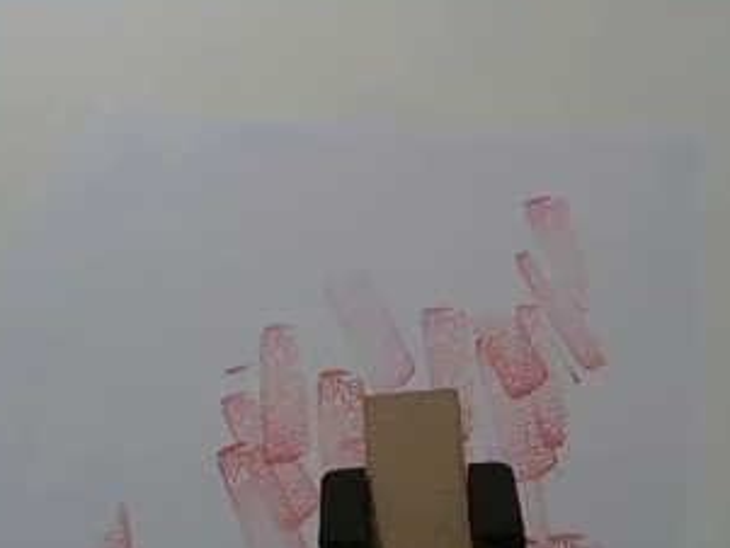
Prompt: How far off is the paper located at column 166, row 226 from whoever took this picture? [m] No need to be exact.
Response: 0.30 metres

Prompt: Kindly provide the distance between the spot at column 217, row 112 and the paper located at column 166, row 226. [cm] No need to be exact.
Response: 5 centimetres

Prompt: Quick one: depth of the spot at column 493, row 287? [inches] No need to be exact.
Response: 10 inches

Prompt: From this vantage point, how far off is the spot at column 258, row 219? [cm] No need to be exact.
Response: 30 centimetres

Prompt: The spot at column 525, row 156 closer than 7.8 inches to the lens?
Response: no

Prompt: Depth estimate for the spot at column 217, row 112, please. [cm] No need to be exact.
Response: 33 centimetres

